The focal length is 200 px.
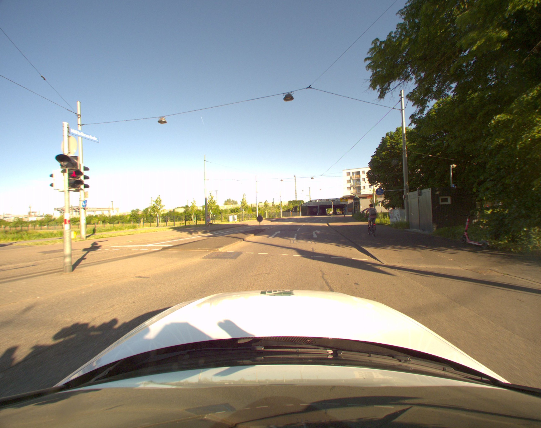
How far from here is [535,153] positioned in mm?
6357

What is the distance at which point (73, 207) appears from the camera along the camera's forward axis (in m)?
5.99

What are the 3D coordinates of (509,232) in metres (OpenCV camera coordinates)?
(8.20, 0.67, 7.05)

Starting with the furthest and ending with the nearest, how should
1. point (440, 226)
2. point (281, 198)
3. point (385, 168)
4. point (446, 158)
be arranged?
1. point (281, 198)
2. point (385, 168)
3. point (446, 158)
4. point (440, 226)

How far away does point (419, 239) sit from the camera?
9.59m

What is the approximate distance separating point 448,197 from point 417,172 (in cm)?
1891

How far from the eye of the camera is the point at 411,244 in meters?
8.53

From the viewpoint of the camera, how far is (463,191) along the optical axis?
37.6ft

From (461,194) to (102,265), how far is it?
17048mm

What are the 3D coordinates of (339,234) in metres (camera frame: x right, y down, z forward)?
(4.68, 1.55, 14.62)

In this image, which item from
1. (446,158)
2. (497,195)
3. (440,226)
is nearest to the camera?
(497,195)

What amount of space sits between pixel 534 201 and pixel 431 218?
574 centimetres

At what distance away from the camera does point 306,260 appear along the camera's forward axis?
655 cm

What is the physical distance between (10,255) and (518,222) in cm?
2168

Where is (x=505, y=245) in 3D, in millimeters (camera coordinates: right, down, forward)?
(7887, 1092, 6913)

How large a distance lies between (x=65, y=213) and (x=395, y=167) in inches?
1330

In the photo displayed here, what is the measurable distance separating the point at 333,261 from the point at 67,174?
8.28 meters

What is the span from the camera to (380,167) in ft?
103

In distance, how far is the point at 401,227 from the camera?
14904 mm

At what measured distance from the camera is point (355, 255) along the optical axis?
723cm

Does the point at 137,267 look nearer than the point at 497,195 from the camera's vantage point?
Yes

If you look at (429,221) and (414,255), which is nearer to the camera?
(414,255)

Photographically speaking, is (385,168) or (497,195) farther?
(385,168)
